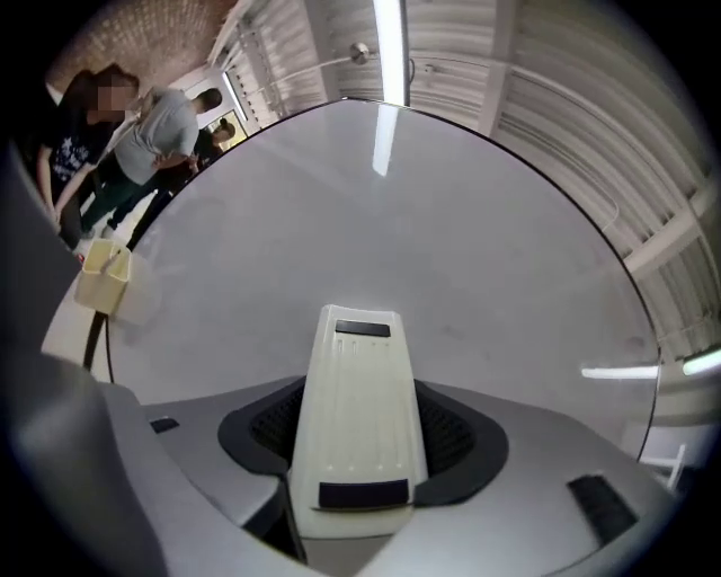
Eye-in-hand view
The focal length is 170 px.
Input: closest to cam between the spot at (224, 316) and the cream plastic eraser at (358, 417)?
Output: the cream plastic eraser at (358, 417)
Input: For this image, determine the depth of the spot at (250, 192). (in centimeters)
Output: 19.9cm
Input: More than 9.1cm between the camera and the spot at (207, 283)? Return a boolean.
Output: true
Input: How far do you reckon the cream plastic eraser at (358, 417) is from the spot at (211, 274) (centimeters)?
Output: 20.3cm
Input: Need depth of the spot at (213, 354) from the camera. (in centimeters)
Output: 12.2cm
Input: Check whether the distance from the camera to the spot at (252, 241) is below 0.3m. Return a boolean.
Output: true
